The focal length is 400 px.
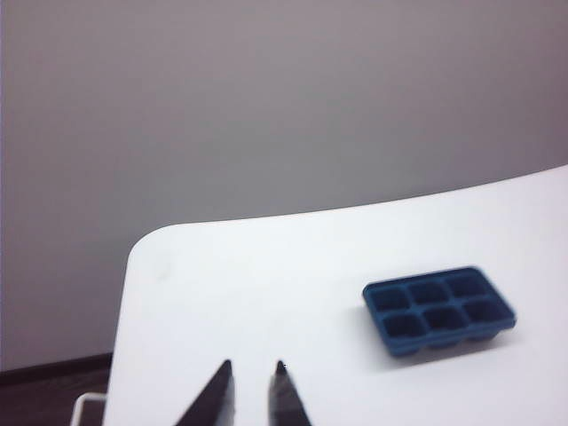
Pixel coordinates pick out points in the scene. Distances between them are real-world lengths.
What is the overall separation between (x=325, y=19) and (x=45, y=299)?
2.699 ft

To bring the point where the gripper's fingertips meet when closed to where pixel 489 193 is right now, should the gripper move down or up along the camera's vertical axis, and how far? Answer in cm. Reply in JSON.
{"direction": "up", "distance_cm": 6.5}

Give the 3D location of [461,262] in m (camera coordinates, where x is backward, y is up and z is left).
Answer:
(-0.411, -0.049, -0.172)

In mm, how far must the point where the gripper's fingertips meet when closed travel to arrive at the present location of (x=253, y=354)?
245

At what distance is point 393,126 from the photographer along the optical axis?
83.3 cm

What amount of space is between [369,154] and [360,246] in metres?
0.46

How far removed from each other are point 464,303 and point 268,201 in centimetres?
58.5

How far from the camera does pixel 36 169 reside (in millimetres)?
728

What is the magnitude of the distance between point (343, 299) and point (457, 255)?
138 millimetres

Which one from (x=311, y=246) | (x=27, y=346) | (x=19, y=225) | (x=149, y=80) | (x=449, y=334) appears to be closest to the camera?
(x=449, y=334)

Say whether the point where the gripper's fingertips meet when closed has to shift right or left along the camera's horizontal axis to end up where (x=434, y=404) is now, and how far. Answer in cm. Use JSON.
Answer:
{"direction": "right", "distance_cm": 11.1}

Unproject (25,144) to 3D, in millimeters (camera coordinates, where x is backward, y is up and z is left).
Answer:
(-699, 121, 460)

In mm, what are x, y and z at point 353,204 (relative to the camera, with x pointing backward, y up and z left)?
(-930, 22, -144)

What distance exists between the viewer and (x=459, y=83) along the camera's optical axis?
2.649ft

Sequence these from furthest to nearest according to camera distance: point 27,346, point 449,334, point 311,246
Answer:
1. point 27,346
2. point 311,246
3. point 449,334

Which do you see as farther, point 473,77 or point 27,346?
point 27,346

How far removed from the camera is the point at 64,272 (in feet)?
2.84

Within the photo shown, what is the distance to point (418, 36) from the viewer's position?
0.74 m

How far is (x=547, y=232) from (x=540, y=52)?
541 millimetres

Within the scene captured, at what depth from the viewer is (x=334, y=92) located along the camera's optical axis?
30.05 inches

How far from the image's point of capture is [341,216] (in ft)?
1.59

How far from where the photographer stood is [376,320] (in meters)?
0.32

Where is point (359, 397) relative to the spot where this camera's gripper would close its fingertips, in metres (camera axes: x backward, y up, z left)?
(-0.201, -0.096, -0.059)

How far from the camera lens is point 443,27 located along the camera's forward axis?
0.74 metres

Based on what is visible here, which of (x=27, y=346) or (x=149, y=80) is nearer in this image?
(x=149, y=80)

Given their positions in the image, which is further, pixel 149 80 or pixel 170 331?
pixel 149 80

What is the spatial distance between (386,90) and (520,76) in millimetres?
290
